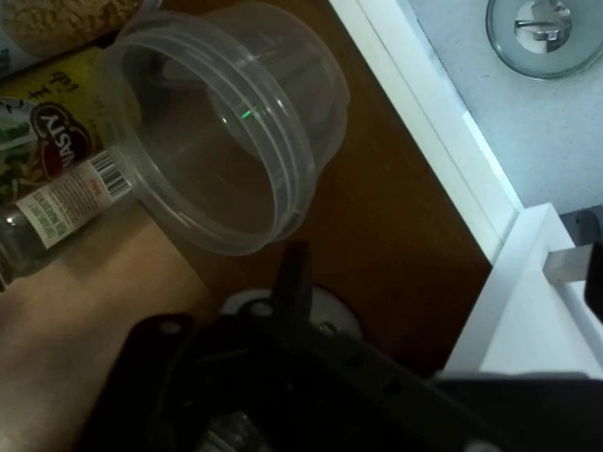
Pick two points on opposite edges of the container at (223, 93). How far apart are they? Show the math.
True span ≈ 12.6 cm
Edge pixels: (159, 221), (268, 5)
Span in the image = √((268 − 159)² + (221 − 5)²) = 242 px
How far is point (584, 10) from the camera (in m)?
0.671
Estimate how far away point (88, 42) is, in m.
0.289
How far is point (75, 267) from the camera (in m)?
0.387
